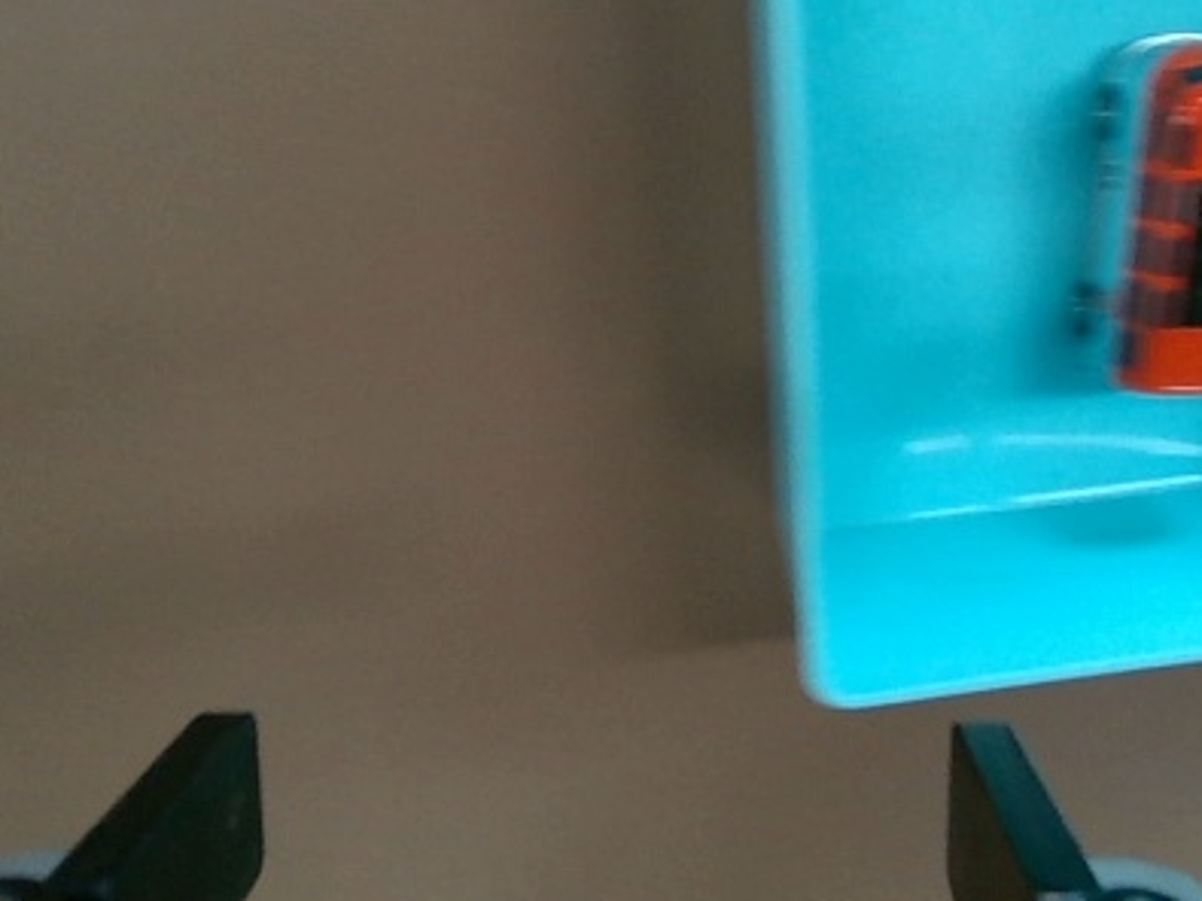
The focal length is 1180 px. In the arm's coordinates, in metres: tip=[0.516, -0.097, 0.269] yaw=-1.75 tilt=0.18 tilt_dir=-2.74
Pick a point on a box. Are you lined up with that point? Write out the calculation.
Box: pixel (987, 44)
Where the gripper would land: (576, 285)
Offset right in the image ≈ 0.149 m
Offset up in the image ≈ 0.083 m
Image right, in the arm's axes = (cos(yaw), sin(yaw)) = (cos(-1.75), sin(-1.75)) = (-0.178, -0.984)
Image up, in the arm's axes = (-sin(yaw), cos(yaw)) = (0.984, -0.178)
Move = offset right × image right + offset up × image up = 0.149 × (-0.178, -0.984) + 0.083 × (0.984, -0.178) = (0.055, -0.161) m
Goal = tip + move = (0.516, -0.097) + (0.055, -0.161) = (0.571, -0.258) m
Length of the move = √(0.055² + (-0.161)²) = 0.170 m
Lined up (within 0.02 m)? 0.170 ≥ 0.02, so no
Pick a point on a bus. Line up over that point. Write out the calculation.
Bus: pixel (1197, 217)
Where the gripper would land: (576, 285)
Offset right in the image ≈ 0.201 m
Offset up in the image ≈ 0.030 m
Image right, in the arm's axes = (cos(yaw), sin(yaw)) = (cos(-1.75), sin(-1.75)) = (-0.178, -0.984)
Image up, in the arm's axes = (-sin(yaw), cos(yaw)) = (0.984, -0.178)
Move = offset right × image right + offset up × image up = 0.201 × (-0.178, -0.984) + 0.030 × (0.984, -0.178) = (-0.006, -0.203) m
Goal = tip + move = (0.516, -0.097) + (-0.006, -0.203) = (0.510, -0.300) m
Length of the move = √((-0.006)² + (-0.203)²) = 0.203 m
Lined up before the move (within 0.02 m)? 0.203 ≥ 0.02, so no
